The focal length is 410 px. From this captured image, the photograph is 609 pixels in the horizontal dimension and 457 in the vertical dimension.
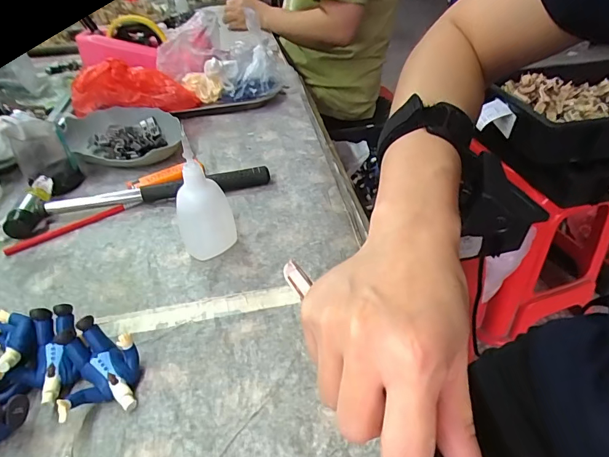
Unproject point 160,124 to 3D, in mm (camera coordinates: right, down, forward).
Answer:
(-191, -138, 539)

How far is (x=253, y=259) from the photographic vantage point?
342 mm

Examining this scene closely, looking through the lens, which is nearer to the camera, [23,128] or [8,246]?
[8,246]

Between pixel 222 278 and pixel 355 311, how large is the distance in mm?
181

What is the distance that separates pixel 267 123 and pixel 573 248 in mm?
1304

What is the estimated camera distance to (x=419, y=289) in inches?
6.86

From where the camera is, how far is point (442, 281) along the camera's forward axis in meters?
0.180

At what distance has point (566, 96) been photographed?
95.1cm

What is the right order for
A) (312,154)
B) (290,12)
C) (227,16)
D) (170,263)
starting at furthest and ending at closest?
(227,16)
(290,12)
(312,154)
(170,263)

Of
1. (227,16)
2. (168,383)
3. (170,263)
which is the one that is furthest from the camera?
(227,16)

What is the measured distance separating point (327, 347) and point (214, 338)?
128 mm

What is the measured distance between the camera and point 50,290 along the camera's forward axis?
33.0cm

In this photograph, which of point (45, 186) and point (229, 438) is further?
point (45, 186)

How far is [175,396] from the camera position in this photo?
9.75 inches

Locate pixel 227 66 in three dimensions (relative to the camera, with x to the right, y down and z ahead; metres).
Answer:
(-0.111, -0.235, 0.591)

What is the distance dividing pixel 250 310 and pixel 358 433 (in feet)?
0.487

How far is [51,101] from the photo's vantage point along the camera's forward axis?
682 mm

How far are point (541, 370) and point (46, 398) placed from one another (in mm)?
360

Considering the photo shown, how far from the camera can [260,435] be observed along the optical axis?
225mm

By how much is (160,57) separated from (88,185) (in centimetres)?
23.6

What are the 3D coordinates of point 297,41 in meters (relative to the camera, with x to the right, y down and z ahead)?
(-0.019, -0.496, 1.085)

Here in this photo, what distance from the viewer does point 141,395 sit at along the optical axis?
0.249 m

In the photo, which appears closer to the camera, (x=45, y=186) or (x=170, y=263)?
(x=170, y=263)
